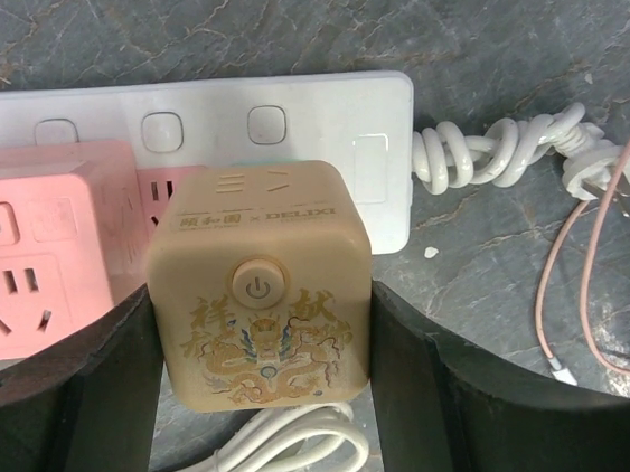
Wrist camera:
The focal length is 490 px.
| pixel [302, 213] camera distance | 12.3cm |
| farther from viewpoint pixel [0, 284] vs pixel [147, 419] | pixel [0, 284] |
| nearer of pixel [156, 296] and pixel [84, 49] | pixel [156, 296] |
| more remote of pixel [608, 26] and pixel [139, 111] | pixel [608, 26] |
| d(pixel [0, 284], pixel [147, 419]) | 6.5cm |
